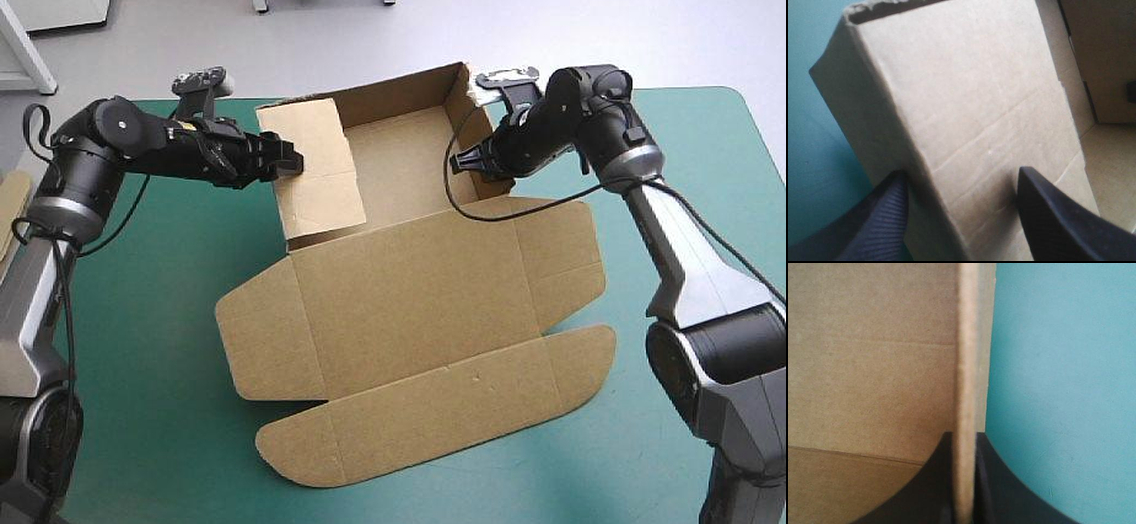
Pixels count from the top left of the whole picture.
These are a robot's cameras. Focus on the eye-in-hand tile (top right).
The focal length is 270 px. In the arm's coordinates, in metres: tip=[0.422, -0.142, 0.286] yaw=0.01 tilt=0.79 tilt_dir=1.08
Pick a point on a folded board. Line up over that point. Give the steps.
Folded board: at (967, 109)
Going straight down, the gripper lands at: (963, 187)
Offset right in the image ≈ -0.004 m
Offset up in the image ≈ 0.032 m
Image right, in the arm's axes = (cos(yaw), sin(yaw)) = (cos(0.01), sin(0.01)) = (1.000, 0.010)
Image up, in the arm's axes = (-sin(yaw), cos(yaw)) = (-0.010, 1.000)
Move = offset right × image right + offset up × image up = -0.004 × (1.000, 0.010) + 0.032 × (-0.010, 1.000) = (-0.004, 0.032) m
Goal = tip + move = (0.422, -0.142) + (-0.004, 0.032) = (0.418, -0.110) m
Length of the move = √((-0.004)² + 0.032²) = 0.032 m
Lined up before the move (within 0.02 m)? 0.032 ≥ 0.02, so no
